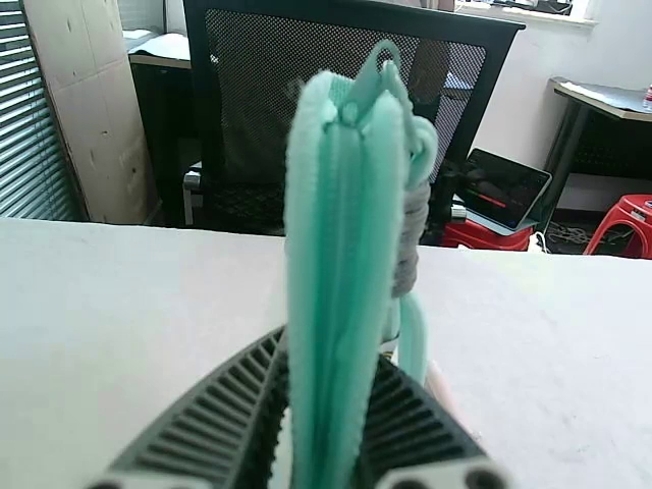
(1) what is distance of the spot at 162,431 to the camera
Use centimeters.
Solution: Approximately 9.5 centimetres
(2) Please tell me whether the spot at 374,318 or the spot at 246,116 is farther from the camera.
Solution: The spot at 246,116
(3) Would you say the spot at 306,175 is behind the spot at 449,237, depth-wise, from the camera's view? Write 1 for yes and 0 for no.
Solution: 0
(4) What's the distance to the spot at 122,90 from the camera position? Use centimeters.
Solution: Approximately 104.1 centimetres
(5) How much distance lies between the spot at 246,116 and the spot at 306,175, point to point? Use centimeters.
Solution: Approximately 64.6 centimetres
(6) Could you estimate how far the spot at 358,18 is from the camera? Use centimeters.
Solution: Approximately 55.5 centimetres
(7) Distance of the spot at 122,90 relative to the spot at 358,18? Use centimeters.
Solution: Approximately 70.1 centimetres
